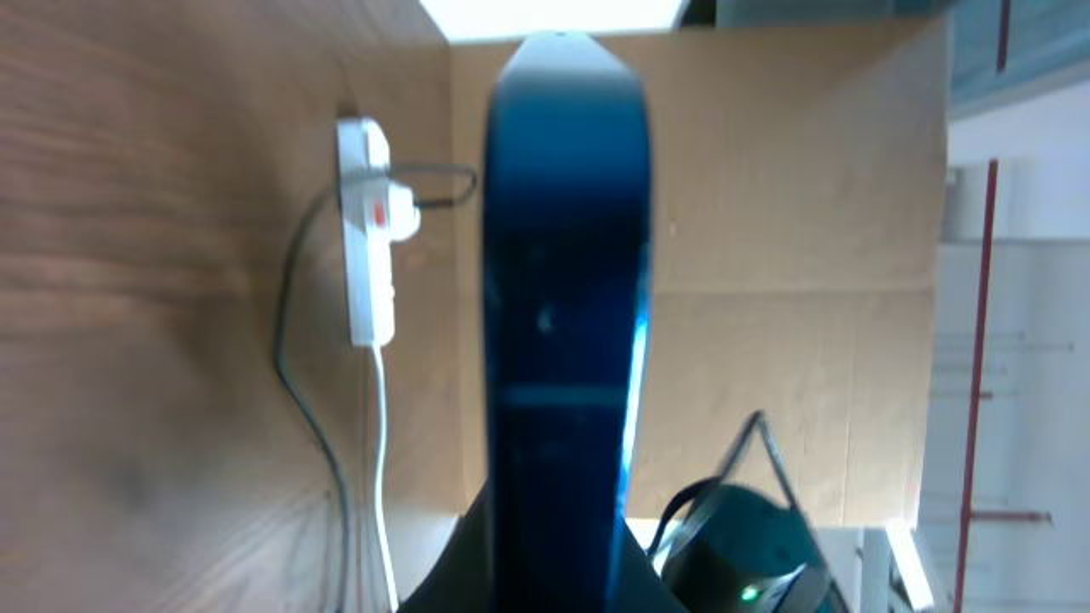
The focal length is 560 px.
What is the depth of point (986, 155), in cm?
273.4
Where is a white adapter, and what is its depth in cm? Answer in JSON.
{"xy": [380, 213], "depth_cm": 48.9}
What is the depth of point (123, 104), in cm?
26.3
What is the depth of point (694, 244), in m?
0.914
